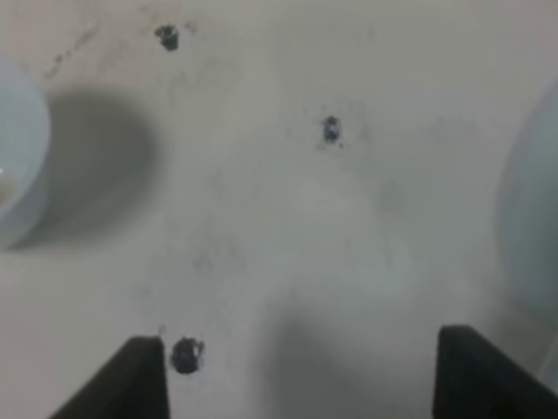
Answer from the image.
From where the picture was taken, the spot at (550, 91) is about 22 centimetres away.
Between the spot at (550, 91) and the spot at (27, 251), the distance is 18 centimetres.
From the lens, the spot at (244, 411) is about 17 centimetres away.
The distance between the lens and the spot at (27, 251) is 19 centimetres.
